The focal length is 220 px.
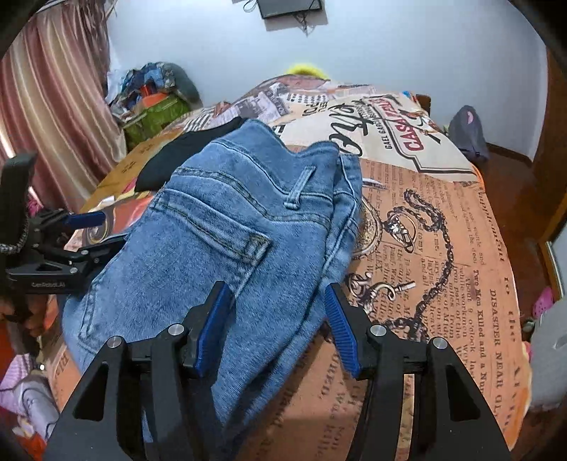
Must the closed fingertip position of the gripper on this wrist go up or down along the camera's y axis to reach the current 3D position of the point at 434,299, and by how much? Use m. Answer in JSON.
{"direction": "down", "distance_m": 0.023}

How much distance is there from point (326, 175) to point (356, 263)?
0.082 m

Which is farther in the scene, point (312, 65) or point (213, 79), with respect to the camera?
point (213, 79)

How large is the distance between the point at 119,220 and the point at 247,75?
60.15 inches

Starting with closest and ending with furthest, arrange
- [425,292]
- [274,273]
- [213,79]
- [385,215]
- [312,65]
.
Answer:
1. [274,273]
2. [425,292]
3. [385,215]
4. [312,65]
5. [213,79]

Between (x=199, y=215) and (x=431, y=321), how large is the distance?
0.212 metres

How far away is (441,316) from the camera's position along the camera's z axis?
0.147m

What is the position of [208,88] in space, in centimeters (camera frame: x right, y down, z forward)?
(-56.3, -120.5, 144.4)

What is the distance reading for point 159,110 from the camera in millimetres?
1302

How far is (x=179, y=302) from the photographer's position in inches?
5.01

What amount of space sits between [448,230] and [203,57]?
188.6 centimetres

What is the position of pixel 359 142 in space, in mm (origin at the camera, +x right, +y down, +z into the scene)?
(138, -155, 323)

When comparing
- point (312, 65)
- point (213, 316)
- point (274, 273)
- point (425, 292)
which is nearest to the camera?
point (213, 316)

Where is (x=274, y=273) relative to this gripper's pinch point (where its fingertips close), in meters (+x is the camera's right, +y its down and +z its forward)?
(-0.003, -0.013, 0.005)

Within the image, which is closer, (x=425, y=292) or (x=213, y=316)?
(x=213, y=316)

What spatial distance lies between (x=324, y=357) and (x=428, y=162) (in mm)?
336

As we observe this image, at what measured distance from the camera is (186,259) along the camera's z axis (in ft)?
0.464

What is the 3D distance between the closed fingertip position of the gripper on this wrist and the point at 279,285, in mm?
6

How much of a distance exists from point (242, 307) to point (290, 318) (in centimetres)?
2.9

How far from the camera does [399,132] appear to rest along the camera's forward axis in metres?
0.322

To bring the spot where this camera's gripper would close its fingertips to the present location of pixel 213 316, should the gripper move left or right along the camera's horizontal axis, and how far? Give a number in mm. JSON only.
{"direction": "left", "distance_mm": 28}

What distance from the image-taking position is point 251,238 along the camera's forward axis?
143mm

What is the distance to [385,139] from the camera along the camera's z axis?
1.047 ft

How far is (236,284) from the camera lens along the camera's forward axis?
133mm

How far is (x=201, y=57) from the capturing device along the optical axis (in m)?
1.215

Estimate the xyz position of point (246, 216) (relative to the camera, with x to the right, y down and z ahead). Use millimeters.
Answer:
(-21, -13, 153)

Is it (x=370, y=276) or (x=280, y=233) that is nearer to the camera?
(x=280, y=233)
